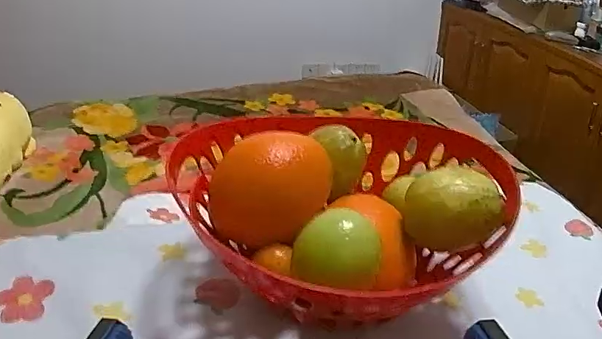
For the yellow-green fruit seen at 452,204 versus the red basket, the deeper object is the red basket.
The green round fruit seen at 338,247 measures 48 mm across.
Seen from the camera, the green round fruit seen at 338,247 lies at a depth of 233 mm.
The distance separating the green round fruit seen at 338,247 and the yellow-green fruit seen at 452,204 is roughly 78 mm.
